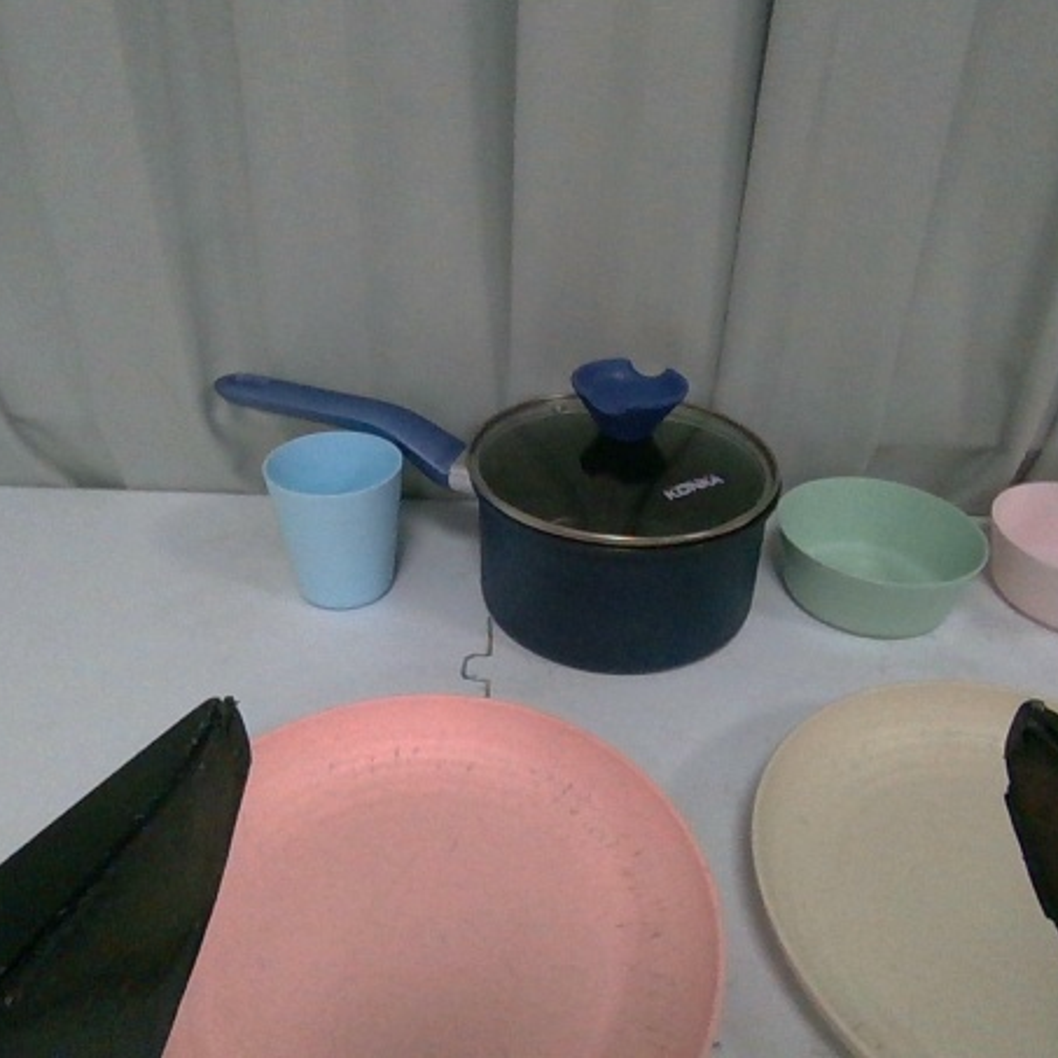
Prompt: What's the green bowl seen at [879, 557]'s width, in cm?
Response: Something like 11.7 centimetres.

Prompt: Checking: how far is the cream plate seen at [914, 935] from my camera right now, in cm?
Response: Somewhere near 36.4 centimetres.

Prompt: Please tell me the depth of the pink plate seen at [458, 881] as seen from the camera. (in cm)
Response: Estimated at 38.6 centimetres.

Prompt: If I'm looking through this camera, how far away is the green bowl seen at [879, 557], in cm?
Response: Somewhere near 60.3 centimetres.

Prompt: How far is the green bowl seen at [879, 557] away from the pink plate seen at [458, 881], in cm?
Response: Looks like 35.9 centimetres.

